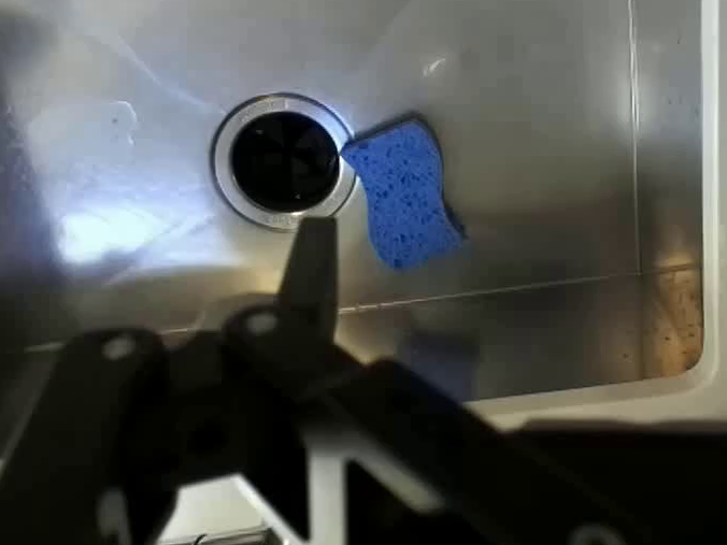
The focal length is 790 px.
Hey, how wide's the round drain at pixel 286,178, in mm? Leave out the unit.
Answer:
103
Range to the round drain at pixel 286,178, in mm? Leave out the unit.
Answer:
649
